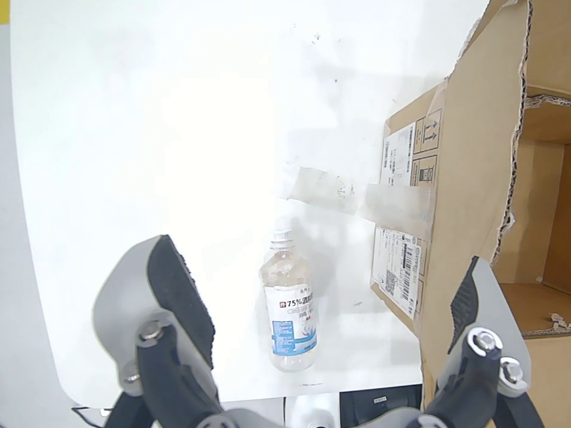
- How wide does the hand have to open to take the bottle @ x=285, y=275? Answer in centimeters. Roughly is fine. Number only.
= 6
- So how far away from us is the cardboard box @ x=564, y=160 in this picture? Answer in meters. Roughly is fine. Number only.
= 0.43
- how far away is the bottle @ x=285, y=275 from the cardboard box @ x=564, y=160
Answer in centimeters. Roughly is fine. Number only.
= 46
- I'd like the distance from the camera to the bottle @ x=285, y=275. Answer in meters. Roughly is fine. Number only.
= 0.35
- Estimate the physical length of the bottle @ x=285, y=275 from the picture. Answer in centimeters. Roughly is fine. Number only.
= 20
